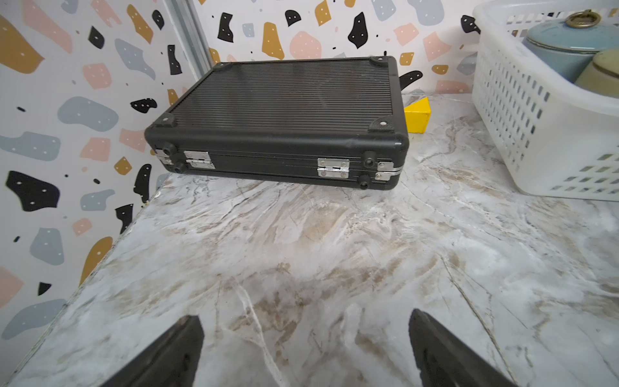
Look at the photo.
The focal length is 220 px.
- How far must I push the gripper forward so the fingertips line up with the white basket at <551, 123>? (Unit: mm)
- ~115 millimeters
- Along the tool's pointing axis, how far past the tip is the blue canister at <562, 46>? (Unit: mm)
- ~193 millimeters
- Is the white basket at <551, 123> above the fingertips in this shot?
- yes
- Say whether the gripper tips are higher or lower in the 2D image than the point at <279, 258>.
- lower
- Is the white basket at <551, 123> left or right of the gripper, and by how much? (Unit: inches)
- 7.6 inches to the right
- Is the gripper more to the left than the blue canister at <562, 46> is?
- yes
